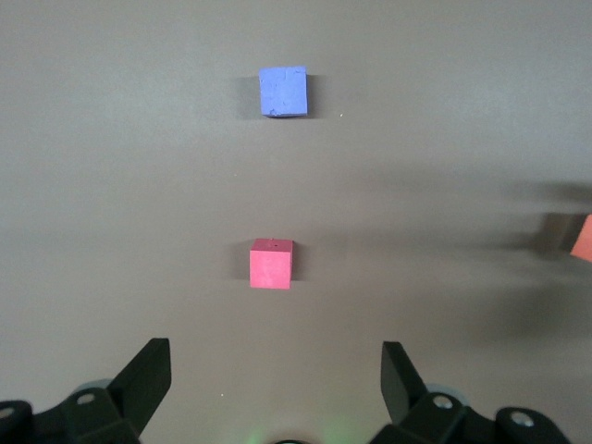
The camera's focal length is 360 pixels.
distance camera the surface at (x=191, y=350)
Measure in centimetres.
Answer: About 63.1 cm.
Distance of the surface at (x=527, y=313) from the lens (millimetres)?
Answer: Roughly 596 mm.
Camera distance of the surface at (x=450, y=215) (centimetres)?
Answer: About 55.9 cm.
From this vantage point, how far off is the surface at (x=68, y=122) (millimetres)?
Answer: That's 539 mm.
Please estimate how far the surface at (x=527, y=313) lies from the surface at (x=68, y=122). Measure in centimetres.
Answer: Around 79.5 cm.
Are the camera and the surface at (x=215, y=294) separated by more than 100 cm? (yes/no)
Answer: No.
